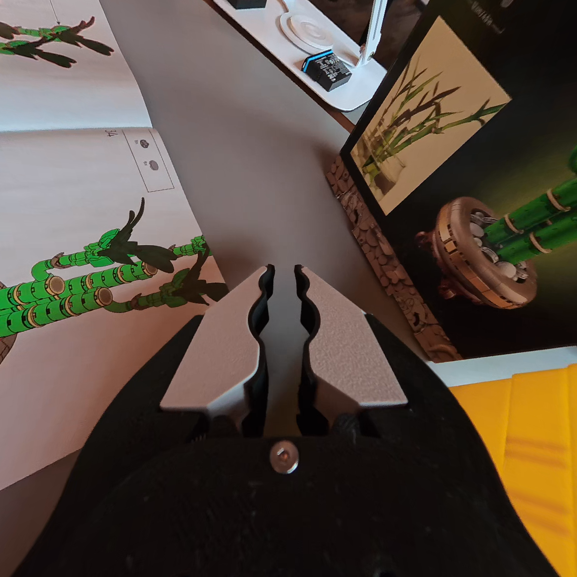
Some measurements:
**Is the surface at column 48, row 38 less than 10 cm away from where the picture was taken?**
No.

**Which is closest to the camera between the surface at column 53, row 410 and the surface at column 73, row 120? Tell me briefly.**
The surface at column 53, row 410, I think.

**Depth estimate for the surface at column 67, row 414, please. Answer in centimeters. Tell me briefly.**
11 cm or so.

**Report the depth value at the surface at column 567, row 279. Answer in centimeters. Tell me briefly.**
Approximately 11 cm.

